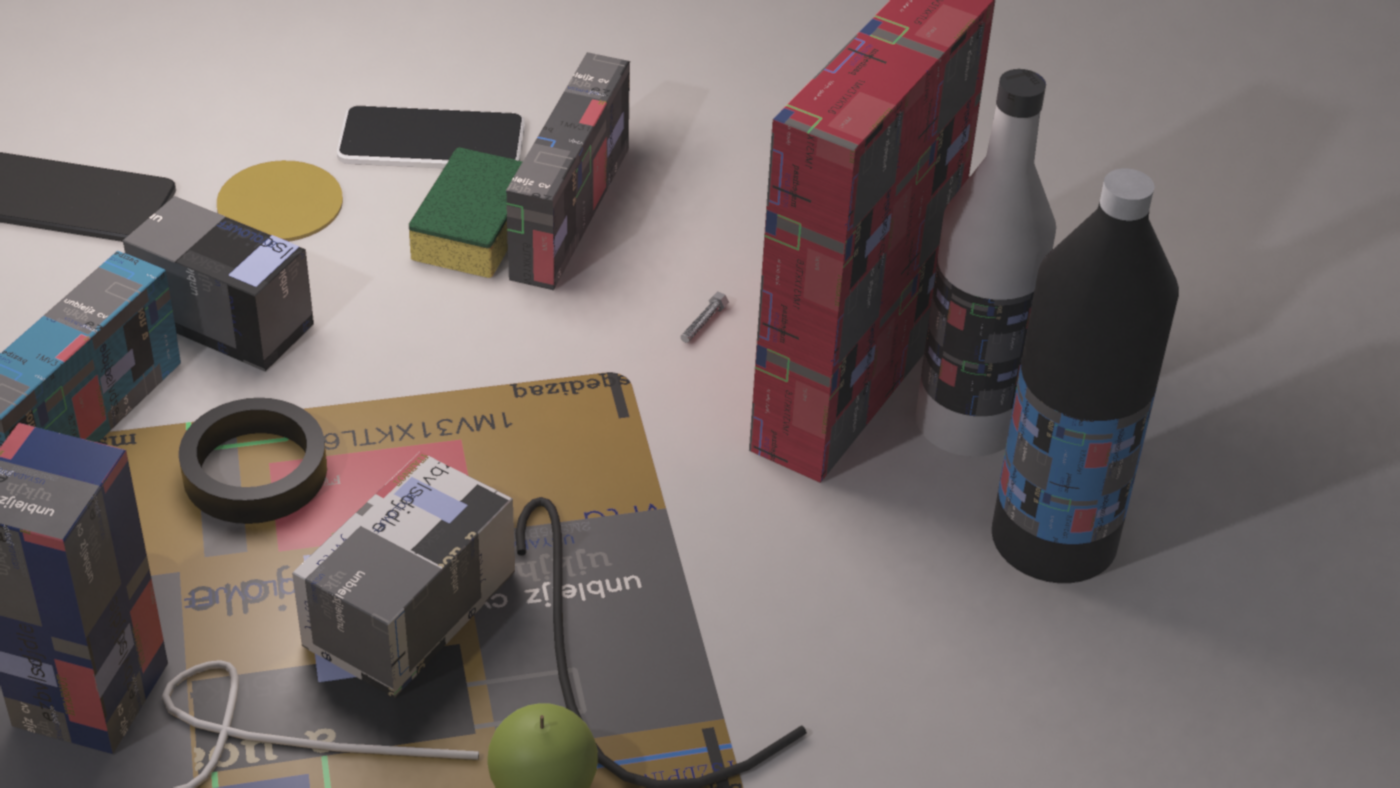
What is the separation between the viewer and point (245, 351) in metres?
1.665

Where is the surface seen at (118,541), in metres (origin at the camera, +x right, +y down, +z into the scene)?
(-0.345, 0.088, 1.352)

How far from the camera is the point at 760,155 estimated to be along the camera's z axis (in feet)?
6.158

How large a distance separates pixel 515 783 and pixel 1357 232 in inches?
34.41

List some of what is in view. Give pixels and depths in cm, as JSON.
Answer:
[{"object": "bottle", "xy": [1086, 389], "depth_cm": 142.3}, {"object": "box", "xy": [228, 281], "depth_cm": 162.7}]

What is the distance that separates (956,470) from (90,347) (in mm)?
610

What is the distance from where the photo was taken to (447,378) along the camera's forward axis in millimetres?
1672

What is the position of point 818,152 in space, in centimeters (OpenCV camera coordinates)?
(7.4, -15.1, 142.0)

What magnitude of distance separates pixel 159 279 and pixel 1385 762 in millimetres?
890

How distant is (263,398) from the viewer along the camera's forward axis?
5.299 feet

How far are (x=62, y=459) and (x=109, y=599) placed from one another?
9.3 centimetres

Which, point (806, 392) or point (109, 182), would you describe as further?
point (109, 182)

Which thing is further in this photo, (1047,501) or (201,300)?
(201,300)

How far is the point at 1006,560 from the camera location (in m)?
1.560

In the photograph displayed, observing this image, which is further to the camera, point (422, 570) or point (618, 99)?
point (618, 99)

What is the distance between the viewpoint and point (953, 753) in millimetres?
1440

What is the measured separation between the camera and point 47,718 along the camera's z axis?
1.410 meters

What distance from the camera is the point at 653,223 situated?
180.9 centimetres
